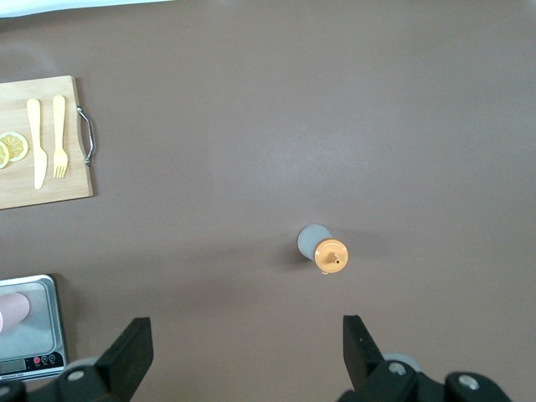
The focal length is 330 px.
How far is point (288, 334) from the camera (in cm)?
66.7
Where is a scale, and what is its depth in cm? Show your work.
Location: (32, 347)
Opposite edges: (33, 276), (33, 378)
Apparent size = 378 - 276 = 102 px
True size ≈ 20.4 cm
Depth = focal length · true size / apparent size = 330 · 20.4 / 102 = 66.0 cm
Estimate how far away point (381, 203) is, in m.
0.664
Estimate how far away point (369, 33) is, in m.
0.653
